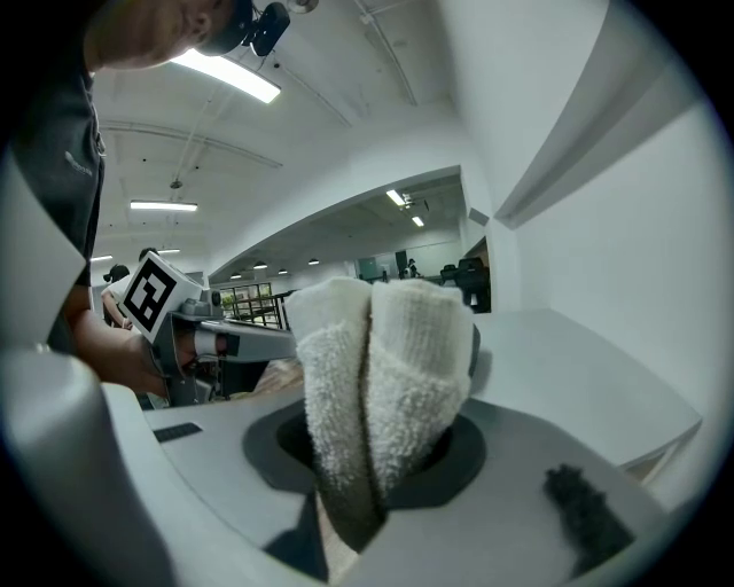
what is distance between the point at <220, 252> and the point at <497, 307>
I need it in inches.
254 in.
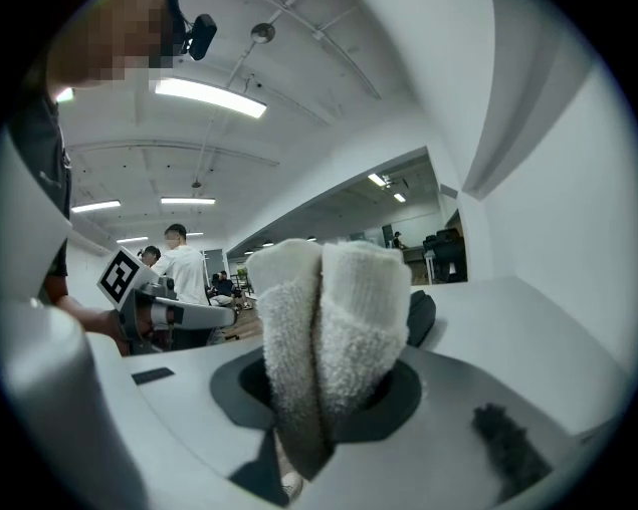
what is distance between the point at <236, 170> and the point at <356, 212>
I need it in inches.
181 in.
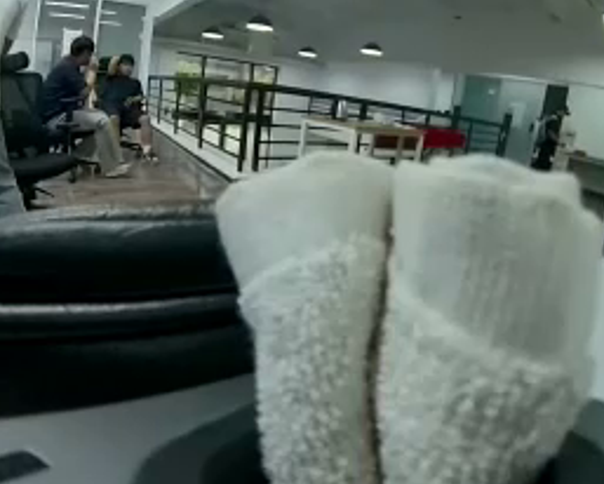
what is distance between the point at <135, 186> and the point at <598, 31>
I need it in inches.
254 in.
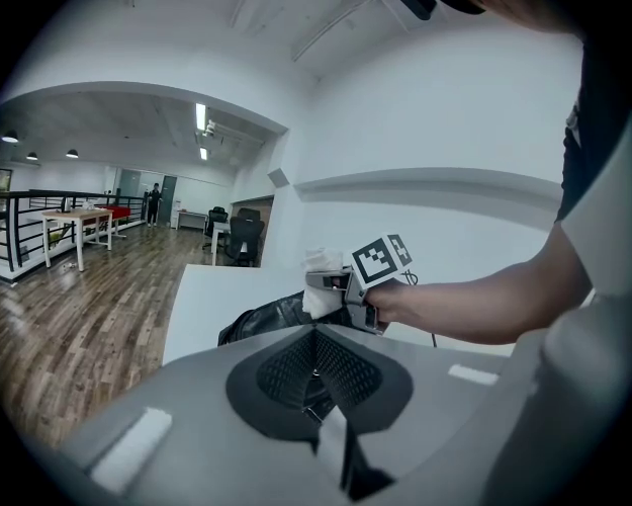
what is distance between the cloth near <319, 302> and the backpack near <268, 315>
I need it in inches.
6 in.
